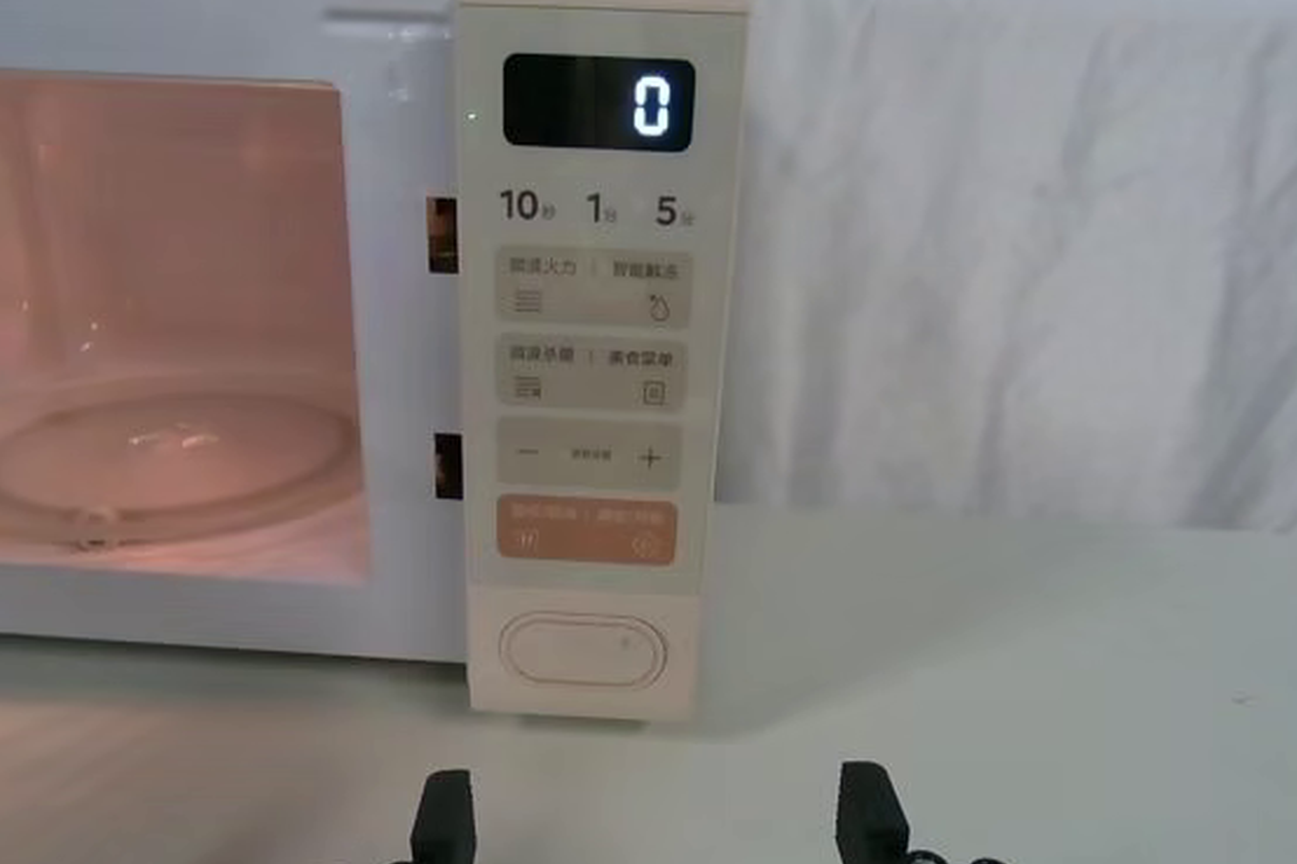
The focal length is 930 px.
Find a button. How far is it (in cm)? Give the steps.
Location: (616, 652)
Opposite edges: (501, 646), (665, 654)
Size in the image = sqrt((665 - 501)^2 + (654 - 646)^2) = 164 px
Real size ≈ 5.7 cm
Depth = focal length * real size / size in the image = 930 * 5.7 / 164 = 32.3 cm
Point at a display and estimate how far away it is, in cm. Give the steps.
Location: (563, 101)
Opposite edges: (505, 99), (692, 106)
Size in the image = sqrt((692 - 505)^2 + (106 - 99)^2) = 187 px
Real size ≈ 5.2 cm
Depth = focal length * real size / size in the image = 930 * 5.2 / 187 = 25.9 cm
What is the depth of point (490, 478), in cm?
29.8
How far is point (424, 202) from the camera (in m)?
0.267
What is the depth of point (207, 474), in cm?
42.8
